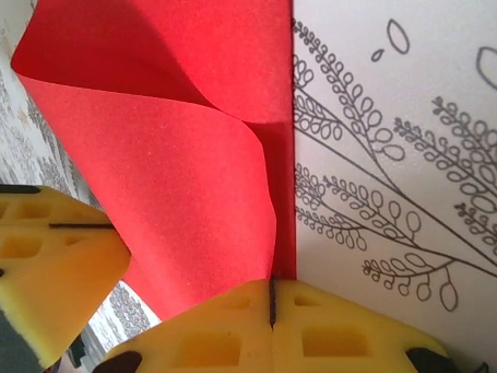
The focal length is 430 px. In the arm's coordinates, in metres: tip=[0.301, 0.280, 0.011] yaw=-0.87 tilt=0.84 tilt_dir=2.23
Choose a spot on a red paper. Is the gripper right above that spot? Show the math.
Red paper: at (153, 47)
Where the gripper would land: (280, 295)
Offset right in the picture ≈ -0.036 m
Offset up in the picture ≈ 0.051 m
Picture right, in the arm's axes = (cos(yaw), sin(yaw)) = (cos(-0.87), sin(-0.87)) = (0.645, -0.764)
Picture up, in the arm's axes = (-sin(yaw), cos(yaw)) = (0.764, 0.645)
Move = offset right × picture right + offset up × picture up = -0.036 × (0.645, -0.764) + 0.051 × (0.764, 0.645) = (0.016, 0.060) m
New position = tip + move = (0.301, 0.280) + (0.016, 0.060) = (0.317, 0.340) m
Length of the move = √(0.016² + 0.060²) = 0.062 m
Lined up (within 0.02 m)? 0.062 ≥ 0.02, so no
